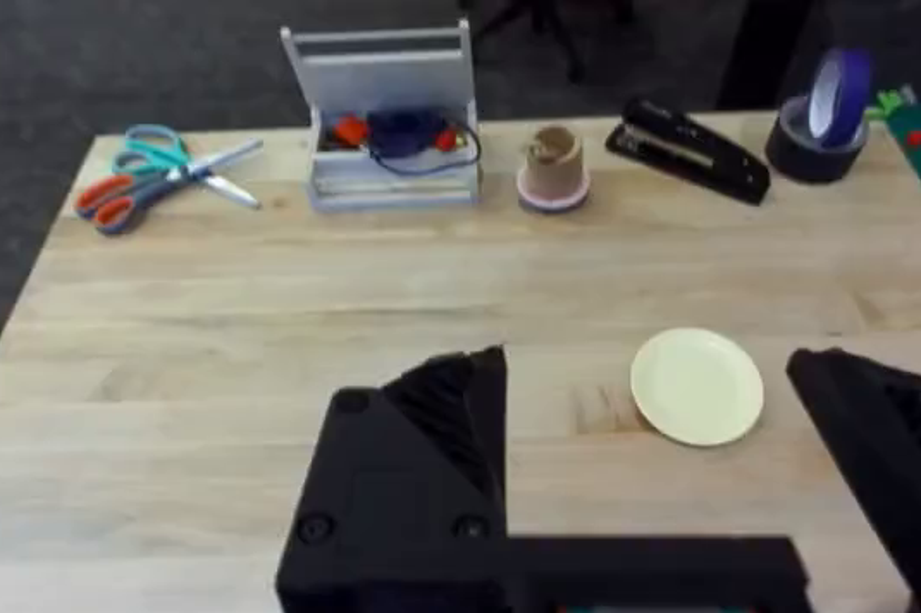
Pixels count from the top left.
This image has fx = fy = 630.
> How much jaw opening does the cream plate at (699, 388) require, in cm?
12 cm
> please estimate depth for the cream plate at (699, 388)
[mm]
557 mm
